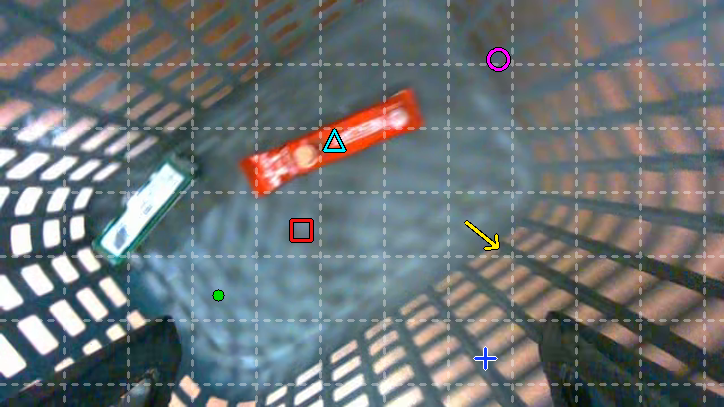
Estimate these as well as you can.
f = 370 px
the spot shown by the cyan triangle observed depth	31.1 cm
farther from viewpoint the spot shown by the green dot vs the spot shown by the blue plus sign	the spot shown by the green dot
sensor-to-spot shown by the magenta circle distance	28.9 cm
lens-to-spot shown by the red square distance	32.7 cm
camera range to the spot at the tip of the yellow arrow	31.5 cm
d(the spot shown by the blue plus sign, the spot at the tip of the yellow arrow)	11.9 cm
